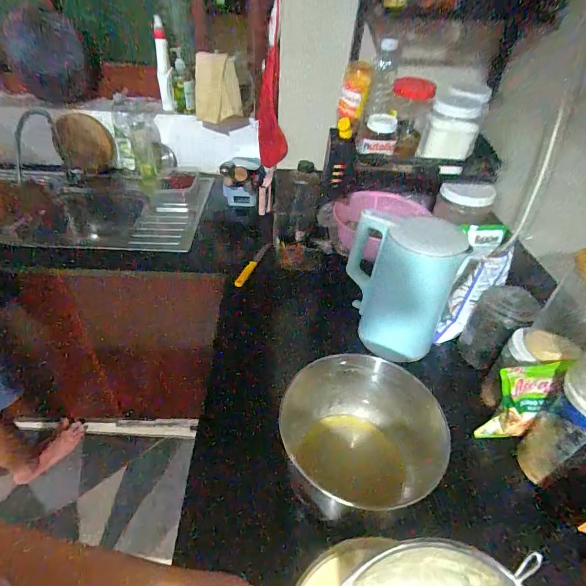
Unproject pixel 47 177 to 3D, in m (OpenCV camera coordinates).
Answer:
(-0.866, -0.407, 1.316)

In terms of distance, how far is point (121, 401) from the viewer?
3.725 feet

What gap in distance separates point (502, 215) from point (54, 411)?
1.282 metres

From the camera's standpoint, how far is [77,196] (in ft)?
4.282

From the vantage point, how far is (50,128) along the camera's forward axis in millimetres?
1270

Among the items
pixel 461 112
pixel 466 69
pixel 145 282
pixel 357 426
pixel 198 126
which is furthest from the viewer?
pixel 198 126

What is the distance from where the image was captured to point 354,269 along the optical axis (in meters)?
0.758

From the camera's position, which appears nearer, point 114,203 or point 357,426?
point 357,426

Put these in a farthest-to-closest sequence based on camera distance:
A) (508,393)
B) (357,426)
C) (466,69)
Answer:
(466,69), (357,426), (508,393)

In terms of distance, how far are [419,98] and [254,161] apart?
0.722 m

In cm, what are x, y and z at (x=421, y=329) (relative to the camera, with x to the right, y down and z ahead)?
(25.1, 7.2, 72.7)

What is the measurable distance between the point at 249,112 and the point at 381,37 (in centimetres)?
63.3

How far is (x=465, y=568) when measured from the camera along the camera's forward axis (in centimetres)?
32.1

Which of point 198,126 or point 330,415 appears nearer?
point 330,415

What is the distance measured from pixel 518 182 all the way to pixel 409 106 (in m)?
0.289

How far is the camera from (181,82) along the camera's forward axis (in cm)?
120.1

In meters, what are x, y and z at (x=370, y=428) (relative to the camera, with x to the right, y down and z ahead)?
(0.132, 0.231, 0.638)

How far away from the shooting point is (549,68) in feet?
2.422

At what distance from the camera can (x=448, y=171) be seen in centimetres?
78.9

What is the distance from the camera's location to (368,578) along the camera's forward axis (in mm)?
331

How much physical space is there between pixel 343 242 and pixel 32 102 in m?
1.171

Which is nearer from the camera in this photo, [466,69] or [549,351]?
[549,351]

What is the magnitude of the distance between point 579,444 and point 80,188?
150.3 centimetres
